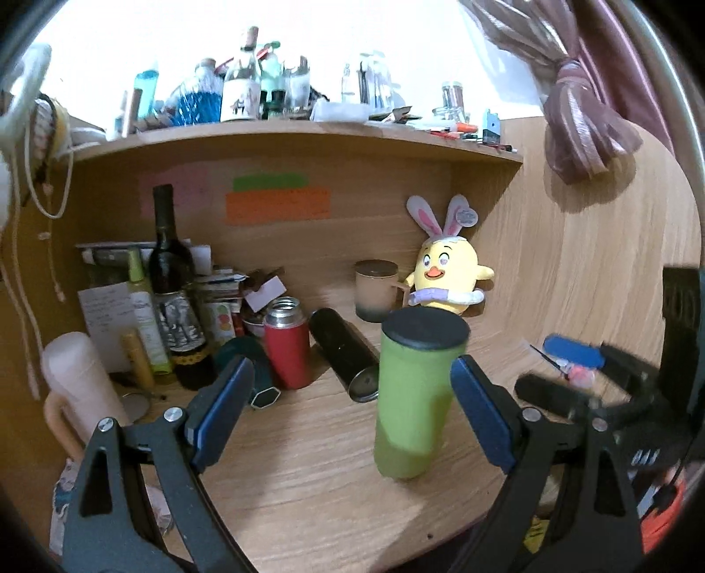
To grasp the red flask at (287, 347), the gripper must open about 61 millimeters.
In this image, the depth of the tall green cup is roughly 178 millimeters.
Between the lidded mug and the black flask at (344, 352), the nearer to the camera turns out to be the black flask.
